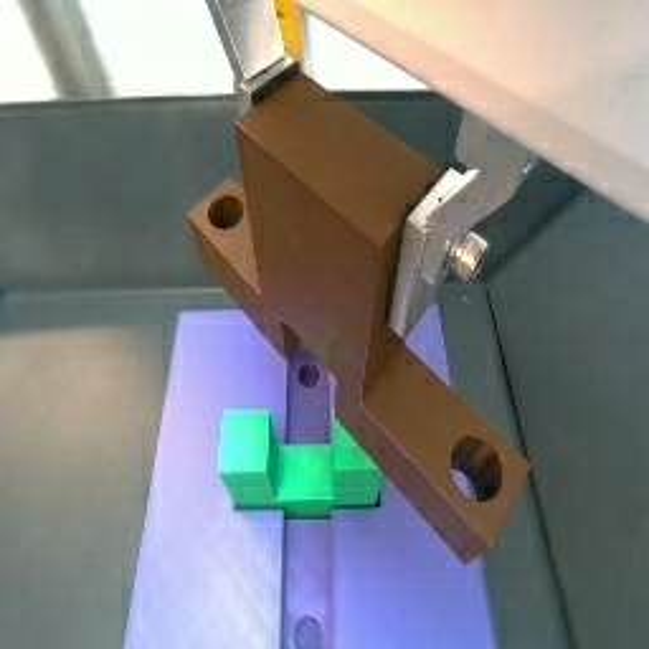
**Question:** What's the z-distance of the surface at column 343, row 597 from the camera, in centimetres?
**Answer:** 25.4 centimetres

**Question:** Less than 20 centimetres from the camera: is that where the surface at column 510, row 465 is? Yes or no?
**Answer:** yes

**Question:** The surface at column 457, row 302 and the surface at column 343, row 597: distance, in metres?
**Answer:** 0.257 metres

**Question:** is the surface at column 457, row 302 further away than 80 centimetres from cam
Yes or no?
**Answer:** no

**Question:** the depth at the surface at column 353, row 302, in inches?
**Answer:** 5.1 inches

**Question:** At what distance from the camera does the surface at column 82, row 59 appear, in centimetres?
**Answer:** 36.5 centimetres

